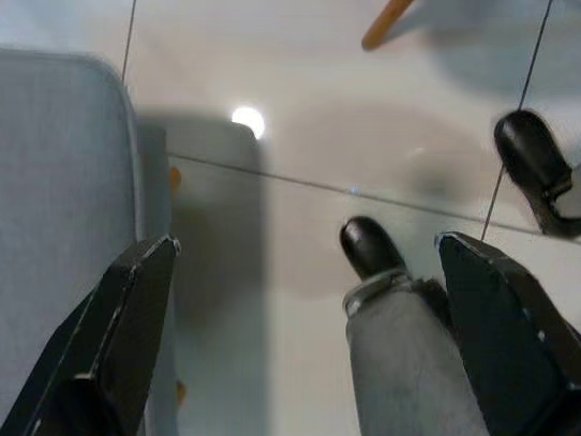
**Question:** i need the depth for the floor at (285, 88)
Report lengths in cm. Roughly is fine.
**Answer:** 69 centimetres

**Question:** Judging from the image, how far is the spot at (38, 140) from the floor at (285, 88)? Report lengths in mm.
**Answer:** 418 millimetres

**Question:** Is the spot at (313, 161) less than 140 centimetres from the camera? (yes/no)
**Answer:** yes

